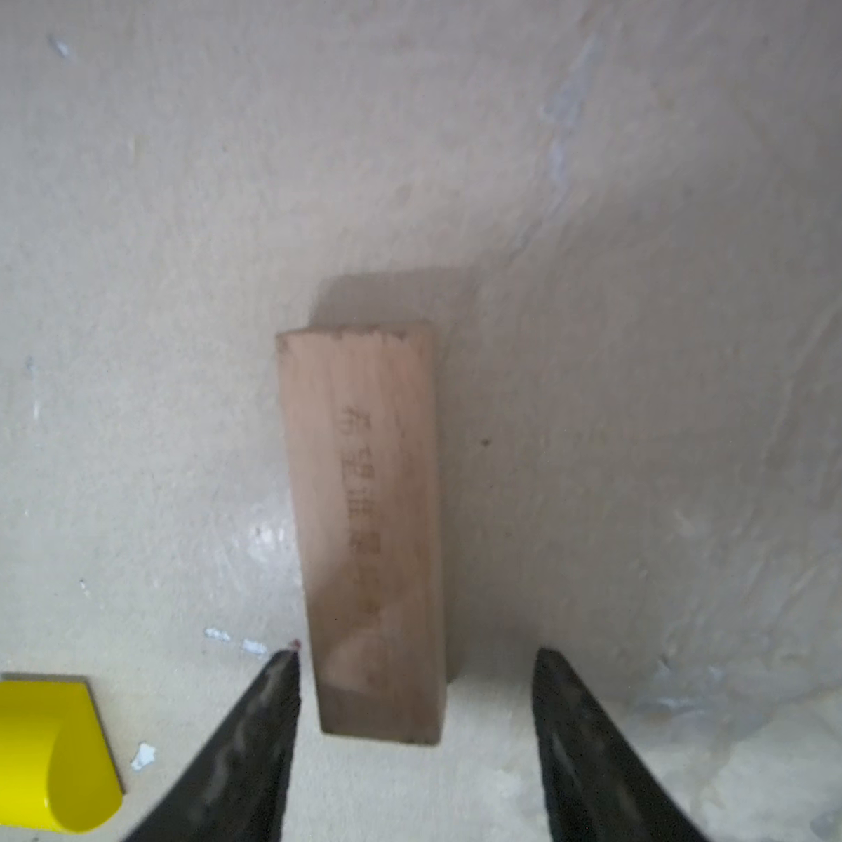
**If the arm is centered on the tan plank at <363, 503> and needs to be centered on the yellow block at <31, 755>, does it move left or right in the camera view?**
Left

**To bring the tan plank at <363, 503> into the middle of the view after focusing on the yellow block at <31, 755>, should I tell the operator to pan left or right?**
Right

